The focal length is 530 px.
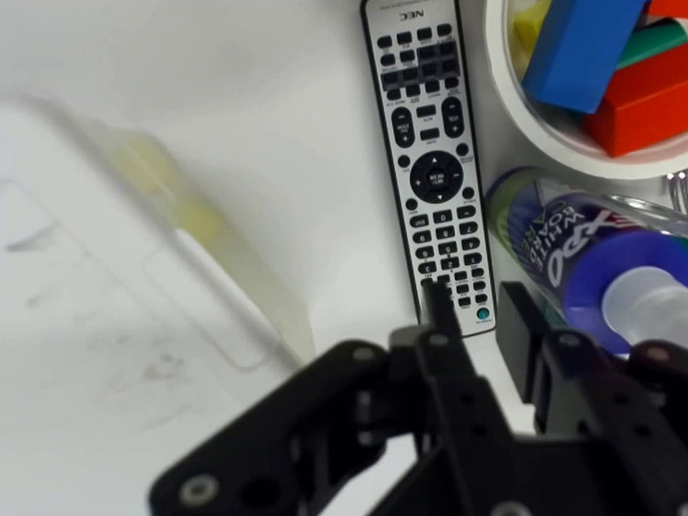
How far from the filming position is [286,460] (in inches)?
3.53

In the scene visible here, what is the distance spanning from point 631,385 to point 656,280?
0.110 m

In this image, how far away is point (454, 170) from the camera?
0.991 feet

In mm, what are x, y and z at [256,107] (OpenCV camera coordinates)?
(-50, -86, 305)

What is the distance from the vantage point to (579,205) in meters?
0.238

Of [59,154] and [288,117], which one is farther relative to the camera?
[288,117]

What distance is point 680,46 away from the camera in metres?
0.255

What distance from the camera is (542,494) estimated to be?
0.250 ft

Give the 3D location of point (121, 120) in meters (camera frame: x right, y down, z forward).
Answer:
(-0.126, -0.078, 0.308)

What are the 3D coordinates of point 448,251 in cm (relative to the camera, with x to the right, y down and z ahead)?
(6.5, -0.4, 31.9)

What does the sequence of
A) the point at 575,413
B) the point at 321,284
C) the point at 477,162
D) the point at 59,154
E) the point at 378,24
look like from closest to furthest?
the point at 575,413, the point at 59,154, the point at 378,24, the point at 477,162, the point at 321,284

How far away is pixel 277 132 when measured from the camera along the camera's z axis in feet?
1.017

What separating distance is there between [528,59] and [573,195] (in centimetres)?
7.6

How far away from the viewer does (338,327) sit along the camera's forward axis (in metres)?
0.353

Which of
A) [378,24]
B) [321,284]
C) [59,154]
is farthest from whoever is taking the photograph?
[321,284]

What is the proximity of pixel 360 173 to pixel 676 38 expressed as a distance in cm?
18.0

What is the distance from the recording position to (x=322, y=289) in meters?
0.344

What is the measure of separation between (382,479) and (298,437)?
33.2 centimetres

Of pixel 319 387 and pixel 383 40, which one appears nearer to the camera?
pixel 319 387

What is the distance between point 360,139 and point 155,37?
0.404 feet

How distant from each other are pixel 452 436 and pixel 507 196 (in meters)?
0.236

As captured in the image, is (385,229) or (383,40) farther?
(385,229)

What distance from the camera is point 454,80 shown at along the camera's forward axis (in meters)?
0.285
